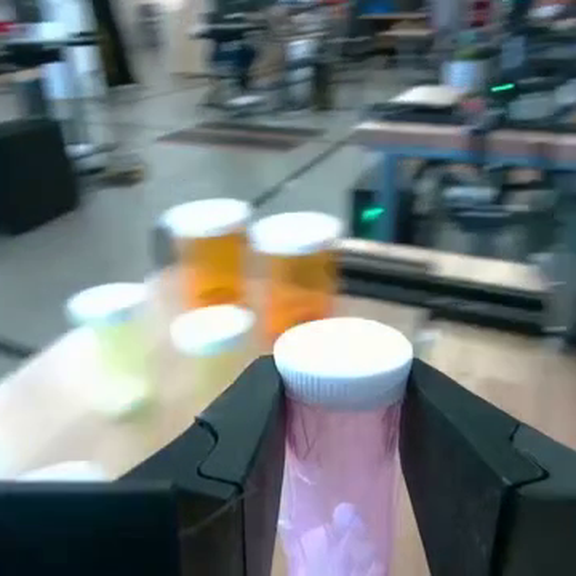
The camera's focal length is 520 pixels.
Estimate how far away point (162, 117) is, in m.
4.890
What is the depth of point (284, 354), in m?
0.099
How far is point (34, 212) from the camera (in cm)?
288.9
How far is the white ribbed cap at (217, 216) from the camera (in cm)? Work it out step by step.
Actual span ≈ 5.0 cm
Opposite edges: (164, 223), (250, 213)
Apparent span = √((250 − 164)² + (223 − 213)²) = 87 px
Distance = focal length × actual span / apparent span = 520 × 5.0 / 87 = 29.9 cm
